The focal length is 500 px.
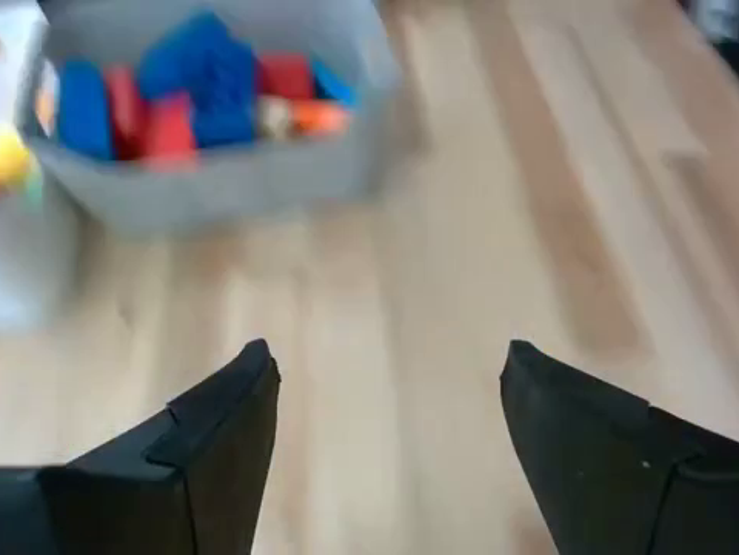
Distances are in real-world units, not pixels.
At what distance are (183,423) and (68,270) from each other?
251 millimetres

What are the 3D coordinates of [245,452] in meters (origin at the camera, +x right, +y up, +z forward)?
(-0.020, -0.028, 0.079)

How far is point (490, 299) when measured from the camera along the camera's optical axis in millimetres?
280

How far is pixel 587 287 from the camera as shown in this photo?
0.286 meters

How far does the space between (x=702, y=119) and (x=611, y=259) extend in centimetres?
15.9

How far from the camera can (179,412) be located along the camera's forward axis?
0.230ft

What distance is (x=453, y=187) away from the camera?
1.078 ft

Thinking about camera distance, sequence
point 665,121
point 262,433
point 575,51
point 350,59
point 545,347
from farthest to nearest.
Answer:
1. point 575,51
2. point 665,121
3. point 350,59
4. point 545,347
5. point 262,433

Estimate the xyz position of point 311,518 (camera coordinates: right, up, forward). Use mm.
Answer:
(-26, -105, 215)

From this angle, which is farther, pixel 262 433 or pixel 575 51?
pixel 575 51

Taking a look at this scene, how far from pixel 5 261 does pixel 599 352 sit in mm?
295

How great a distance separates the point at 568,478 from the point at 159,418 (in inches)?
2.51

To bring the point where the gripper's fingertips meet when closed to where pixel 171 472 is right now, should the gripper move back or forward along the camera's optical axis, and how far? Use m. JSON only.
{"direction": "back", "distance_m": 0.055}

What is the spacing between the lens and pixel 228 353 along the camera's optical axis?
0.849 ft

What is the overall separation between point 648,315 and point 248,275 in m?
0.223

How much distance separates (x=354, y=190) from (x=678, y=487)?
26.2 cm

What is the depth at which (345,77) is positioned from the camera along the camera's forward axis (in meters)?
0.338

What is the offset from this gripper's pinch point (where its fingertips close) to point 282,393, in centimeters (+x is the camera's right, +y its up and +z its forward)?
(-4.8, -3.8, 13.7)

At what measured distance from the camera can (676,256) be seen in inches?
11.79

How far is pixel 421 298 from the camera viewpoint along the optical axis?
0.919ft

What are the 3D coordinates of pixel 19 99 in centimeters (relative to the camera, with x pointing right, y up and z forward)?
(-18.3, 9.3, 24.9)

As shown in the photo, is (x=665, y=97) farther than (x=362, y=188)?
Yes

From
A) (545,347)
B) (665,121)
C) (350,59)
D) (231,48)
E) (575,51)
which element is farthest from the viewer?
(575,51)

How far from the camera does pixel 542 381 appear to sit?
0.087 meters

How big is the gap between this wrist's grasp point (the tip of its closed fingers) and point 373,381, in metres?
0.146

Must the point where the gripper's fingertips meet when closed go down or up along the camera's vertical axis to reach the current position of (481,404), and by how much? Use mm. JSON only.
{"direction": "down", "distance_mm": 42}

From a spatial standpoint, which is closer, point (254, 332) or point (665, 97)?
point (254, 332)
